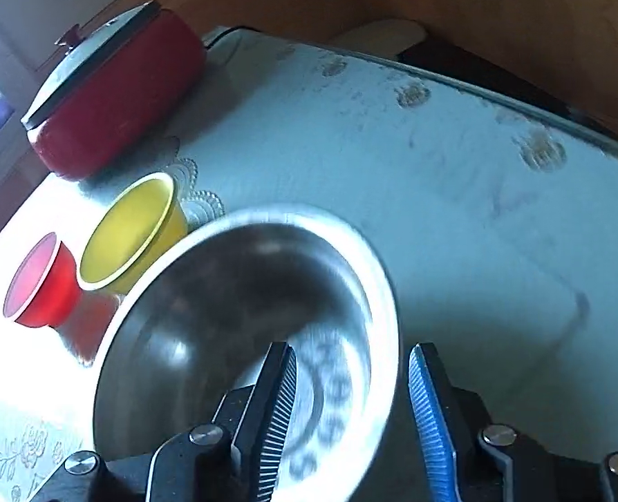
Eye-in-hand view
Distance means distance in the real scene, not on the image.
Straight-line distance, point x=592, y=422 to point x=187, y=199: 36cm.
Point x=601, y=442 has a depth from the camera of 13cm.
The distance from point x=557, y=363 to point x=3, y=290 is 74cm.
Point x=475, y=438 and point x=248, y=251 are 17cm apart.
From where the picture was taken, point x=3, y=290 is about 57cm away.
